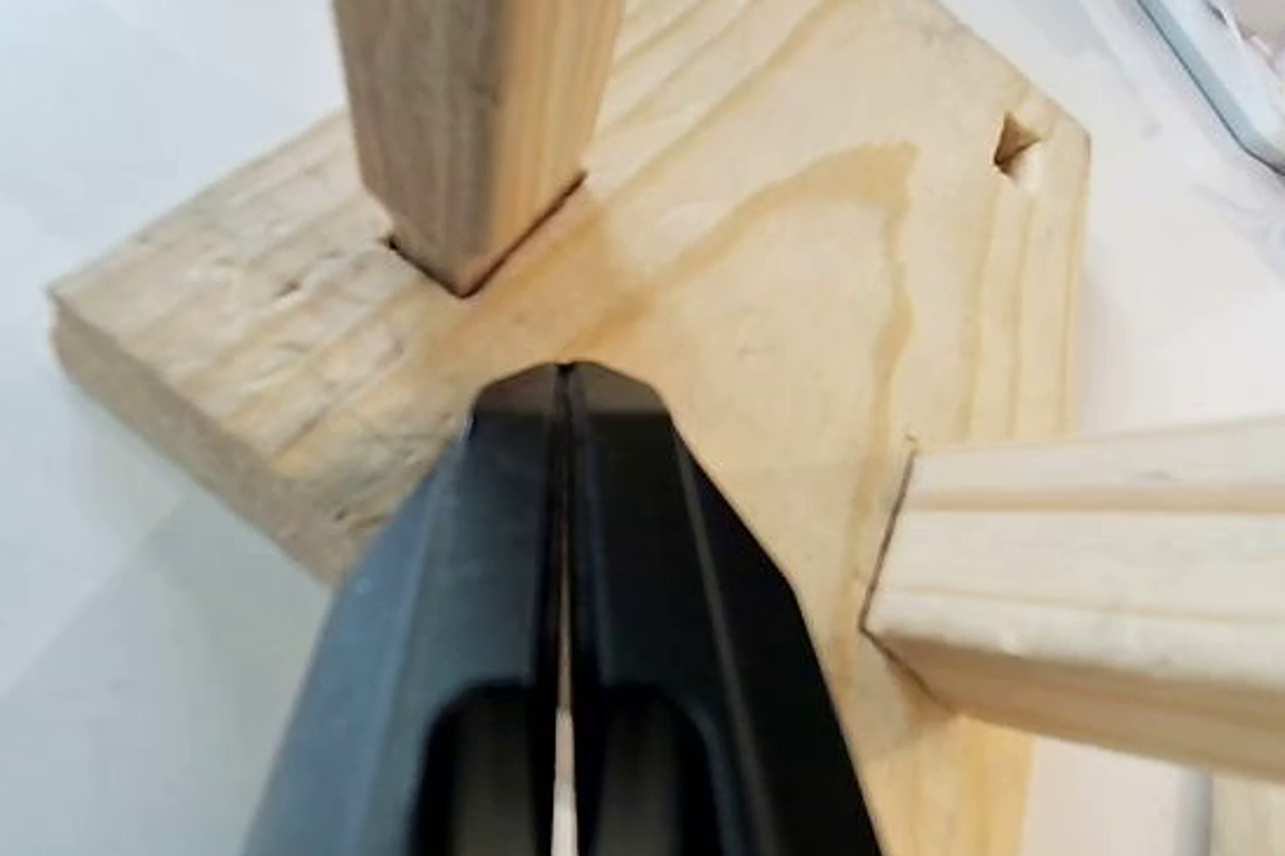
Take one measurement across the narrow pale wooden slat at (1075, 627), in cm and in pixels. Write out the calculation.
Real span ~ 3.9 cm
Opposite edges: (1075, 442), (1075, 737)
Span in the image = 737 - 442 = 295 px
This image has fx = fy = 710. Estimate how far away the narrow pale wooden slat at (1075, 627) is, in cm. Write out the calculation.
Distance = focal length * real span / span in the image = 710 * 3.9 / 295 = 9.4 cm
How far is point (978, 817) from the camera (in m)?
0.10
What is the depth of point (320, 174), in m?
0.11
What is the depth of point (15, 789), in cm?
8.1
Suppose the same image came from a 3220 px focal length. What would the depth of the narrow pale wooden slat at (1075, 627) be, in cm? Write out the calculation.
Distance = focal length * real span / span in the image = 3220 * 3.9 / 295 = 42.6 cm
